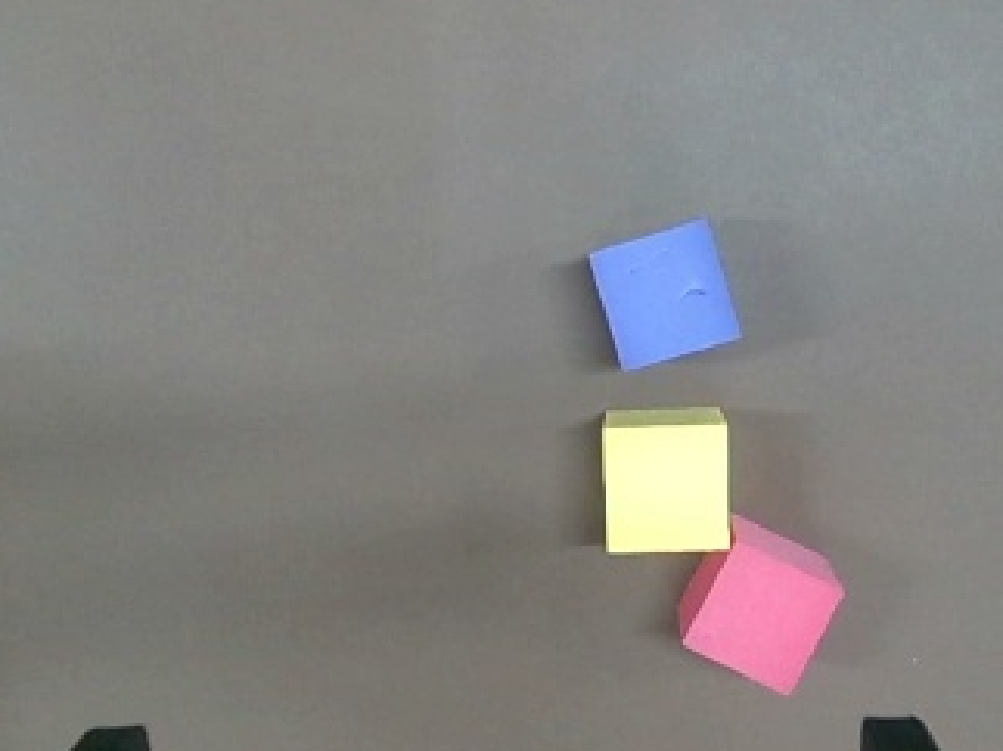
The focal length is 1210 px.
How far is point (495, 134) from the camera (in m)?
0.630
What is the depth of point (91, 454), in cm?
65.4
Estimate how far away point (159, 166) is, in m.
0.641
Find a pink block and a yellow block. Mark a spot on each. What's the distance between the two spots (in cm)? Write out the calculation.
Pink block: pixel (756, 609), depth ≈ 58.8 cm
Yellow block: pixel (659, 454), depth ≈ 58.1 cm
Offset across the image ≈ 9.1 cm
Depth offset = 58.8 − 58.1 = 0.7 cm
Total distance = √(offset across the image² + depth offset²) = √(9.1² + 0.7²) = 9.1 cm
